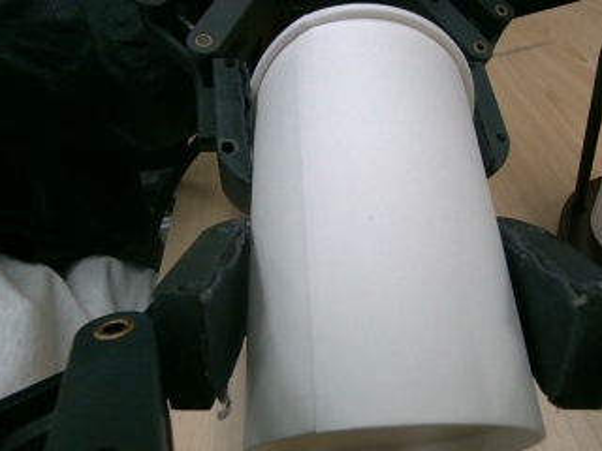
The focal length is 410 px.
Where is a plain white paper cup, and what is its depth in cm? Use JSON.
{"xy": [390, 367], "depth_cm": 5.9}
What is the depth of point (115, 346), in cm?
6.0
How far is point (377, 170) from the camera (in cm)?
7.6
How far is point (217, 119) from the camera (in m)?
0.118
